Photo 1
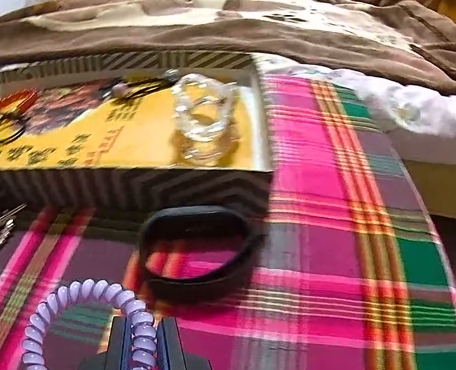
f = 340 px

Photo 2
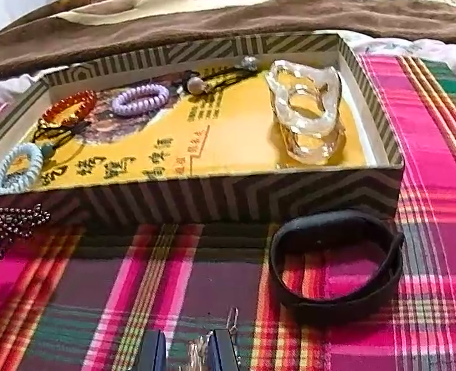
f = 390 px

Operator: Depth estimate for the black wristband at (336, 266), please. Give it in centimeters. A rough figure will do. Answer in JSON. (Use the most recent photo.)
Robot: {"answer_cm": 18}
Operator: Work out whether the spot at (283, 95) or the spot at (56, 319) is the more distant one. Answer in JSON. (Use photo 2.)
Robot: {"answer": "spot at (283, 95)"}
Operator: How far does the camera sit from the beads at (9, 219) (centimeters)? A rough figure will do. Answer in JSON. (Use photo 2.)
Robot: {"answer_cm": 17}
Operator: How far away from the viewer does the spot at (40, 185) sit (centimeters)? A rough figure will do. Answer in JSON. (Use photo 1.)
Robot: {"answer_cm": 20}
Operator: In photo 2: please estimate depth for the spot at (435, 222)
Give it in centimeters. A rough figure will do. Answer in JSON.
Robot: {"answer_cm": 19}
